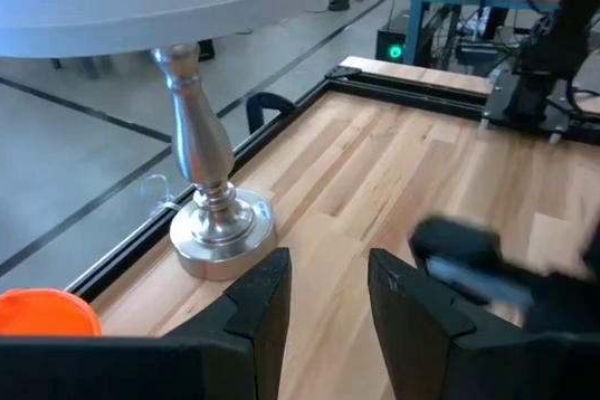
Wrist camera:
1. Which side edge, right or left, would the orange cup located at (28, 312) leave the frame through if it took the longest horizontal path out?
Right.
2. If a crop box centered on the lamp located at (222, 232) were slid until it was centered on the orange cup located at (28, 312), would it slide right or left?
Left.
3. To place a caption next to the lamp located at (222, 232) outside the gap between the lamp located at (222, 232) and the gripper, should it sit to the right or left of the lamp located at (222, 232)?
Left.
